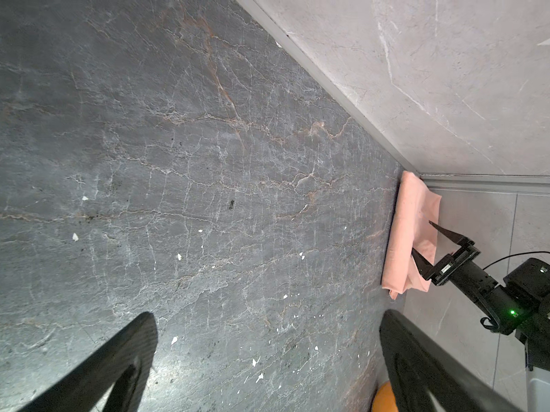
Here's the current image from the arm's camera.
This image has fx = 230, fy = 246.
What is the Euclidean distance between the spot at pixel (92,131) and the spot at pixel (244,80), in meters? Round it. Number only.
Answer: 0.14
What is the Euclidean distance between the spot at pixel (405,311) and the spot at pixel (195,213), in meters? Round it. Number only.
Answer: 0.69
What is the Euclidean distance between the spot at pixel (446,155) and the spot at pixel (93,64), in meters? Round it. Number only.
Answer: 0.61
which is deeper the spot at pixel (446,155) or the spot at pixel (405,311)
Answer: spot at pixel (405,311)
What depth would a depth sensor at the camera report for the spot at pixel (244,80), in meters? Round it. Number only.
Answer: 0.22
I need the depth offset of the spot at pixel (195,213) relative to the spot at pixel (93,64), please. Report lengths in meters. Round it. Number only.
Answer: 0.06
Camera-to-spot at pixel (92,131) range, in meters? Round it. Number only.
Answer: 0.15
